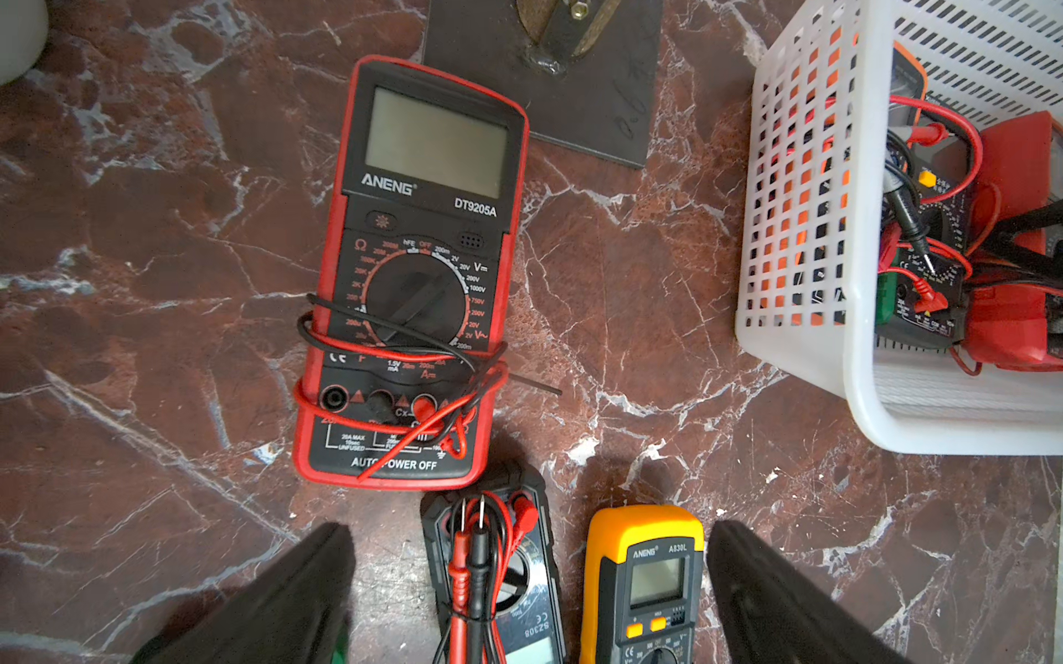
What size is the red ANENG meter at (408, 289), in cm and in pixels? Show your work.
True size: about 18.5 cm
Edge pixels: (391, 489), (427, 68)
Size in the image = sqrt((427 - 391)^2 + (489 - 68)^2) = 423 px
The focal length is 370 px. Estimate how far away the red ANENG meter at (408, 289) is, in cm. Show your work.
Depth = focal length * true size / size in the image = 370 * 18.5 / 423 = 16.2 cm
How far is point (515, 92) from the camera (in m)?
0.216
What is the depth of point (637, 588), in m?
0.207
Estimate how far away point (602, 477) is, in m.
0.240
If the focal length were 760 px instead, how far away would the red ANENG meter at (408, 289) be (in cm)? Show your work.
Depth = focal length * true size / size in the image = 760 * 18.5 / 423 = 33.2 cm
